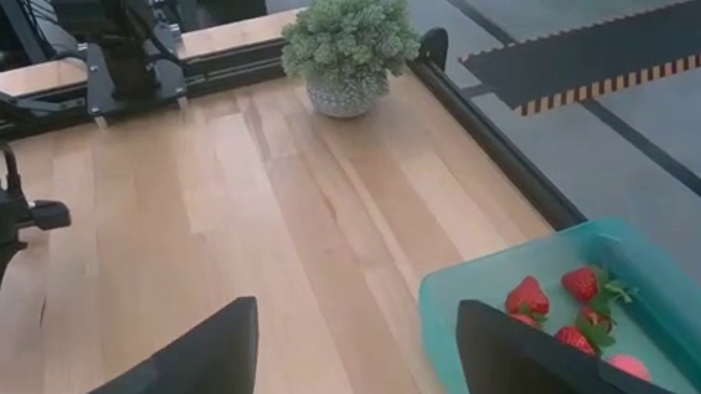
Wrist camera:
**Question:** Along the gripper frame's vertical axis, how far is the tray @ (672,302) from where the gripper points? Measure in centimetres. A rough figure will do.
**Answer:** 11 cm down.

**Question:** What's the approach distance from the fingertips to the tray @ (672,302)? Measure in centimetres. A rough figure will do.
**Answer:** Roughly 22 cm.

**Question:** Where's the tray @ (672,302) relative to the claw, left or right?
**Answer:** Right.

